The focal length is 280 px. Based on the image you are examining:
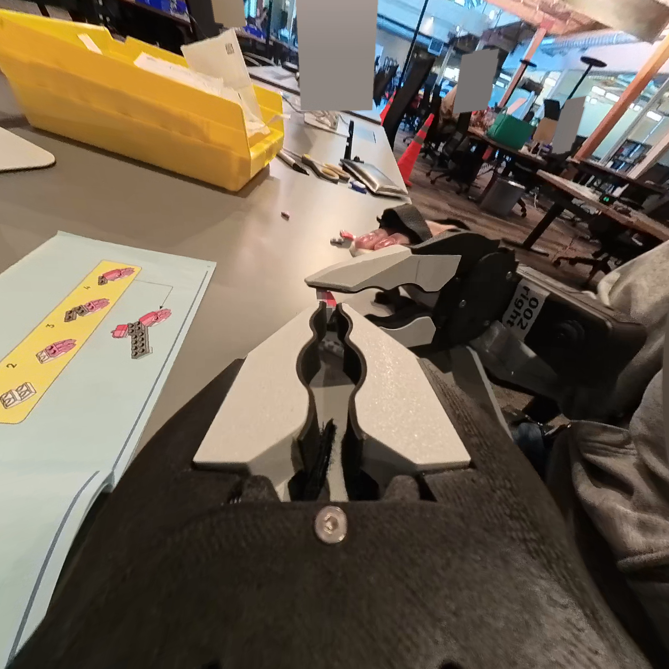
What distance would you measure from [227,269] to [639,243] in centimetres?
282.7

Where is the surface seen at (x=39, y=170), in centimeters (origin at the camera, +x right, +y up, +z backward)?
(-31.2, 17.4, -29.8)

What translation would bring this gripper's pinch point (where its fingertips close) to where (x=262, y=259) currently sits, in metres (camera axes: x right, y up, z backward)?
(-0.077, 0.066, -0.148)

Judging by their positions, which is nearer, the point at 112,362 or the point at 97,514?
the point at 97,514

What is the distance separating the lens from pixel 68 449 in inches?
5.31

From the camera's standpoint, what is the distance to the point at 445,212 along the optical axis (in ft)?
10.633

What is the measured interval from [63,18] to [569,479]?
370.4 cm

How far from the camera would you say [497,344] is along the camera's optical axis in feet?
1.078

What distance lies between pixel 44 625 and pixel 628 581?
0.287 meters

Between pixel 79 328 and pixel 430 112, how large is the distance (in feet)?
17.062

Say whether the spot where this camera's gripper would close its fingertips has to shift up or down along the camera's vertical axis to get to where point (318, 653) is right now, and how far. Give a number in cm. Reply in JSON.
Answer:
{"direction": "down", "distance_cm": 5.8}

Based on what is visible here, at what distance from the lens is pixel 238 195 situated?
39.0 centimetres

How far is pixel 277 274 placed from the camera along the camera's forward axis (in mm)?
288

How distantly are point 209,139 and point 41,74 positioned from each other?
0.186 meters

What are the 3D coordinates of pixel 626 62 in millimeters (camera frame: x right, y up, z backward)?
(4811, 4473, -4622)

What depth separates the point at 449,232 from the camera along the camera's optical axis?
0.175m

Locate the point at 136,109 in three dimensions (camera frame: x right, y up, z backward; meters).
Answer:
(-0.235, 0.266, -0.333)

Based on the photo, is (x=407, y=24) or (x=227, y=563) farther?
(x=407, y=24)

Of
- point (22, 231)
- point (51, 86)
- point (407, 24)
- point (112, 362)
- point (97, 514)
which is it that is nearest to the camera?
point (97, 514)

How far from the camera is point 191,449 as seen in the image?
67 millimetres

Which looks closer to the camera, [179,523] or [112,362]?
[179,523]

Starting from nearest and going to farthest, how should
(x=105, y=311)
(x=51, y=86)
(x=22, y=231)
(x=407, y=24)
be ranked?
(x=105, y=311), (x=22, y=231), (x=51, y=86), (x=407, y=24)

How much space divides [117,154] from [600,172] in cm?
570.6

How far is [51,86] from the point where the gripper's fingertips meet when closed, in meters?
0.459

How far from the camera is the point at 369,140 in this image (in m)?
1.092

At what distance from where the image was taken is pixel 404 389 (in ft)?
0.275

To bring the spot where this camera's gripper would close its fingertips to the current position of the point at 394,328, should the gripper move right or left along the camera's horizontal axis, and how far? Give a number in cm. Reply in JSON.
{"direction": "right", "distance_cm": 4.1}
